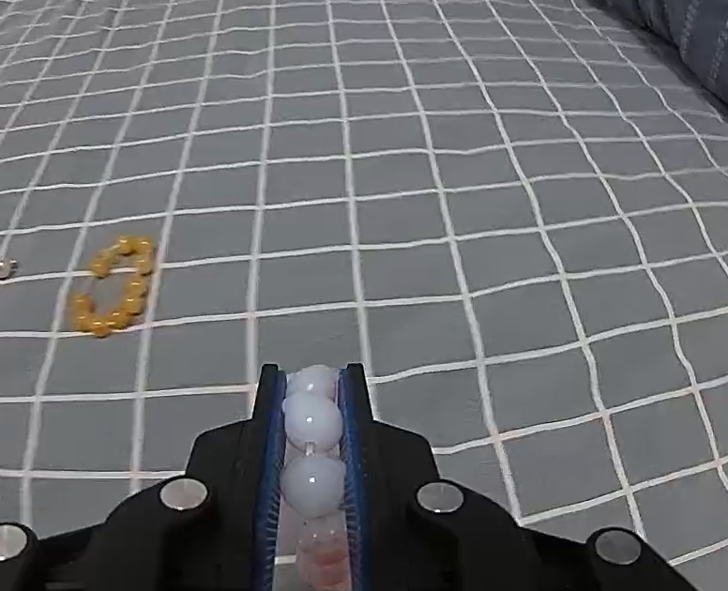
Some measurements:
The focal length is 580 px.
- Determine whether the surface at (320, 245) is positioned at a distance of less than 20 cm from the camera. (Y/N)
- N
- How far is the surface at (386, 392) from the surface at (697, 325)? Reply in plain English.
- 15.7 cm or so.
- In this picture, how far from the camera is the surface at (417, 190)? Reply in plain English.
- It's 31.6 cm away.
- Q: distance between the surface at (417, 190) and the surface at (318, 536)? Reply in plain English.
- About 24.0 cm apart.
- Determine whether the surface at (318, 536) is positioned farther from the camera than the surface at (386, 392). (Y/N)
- N
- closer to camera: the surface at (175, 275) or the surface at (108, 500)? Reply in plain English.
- Should be the surface at (108, 500).
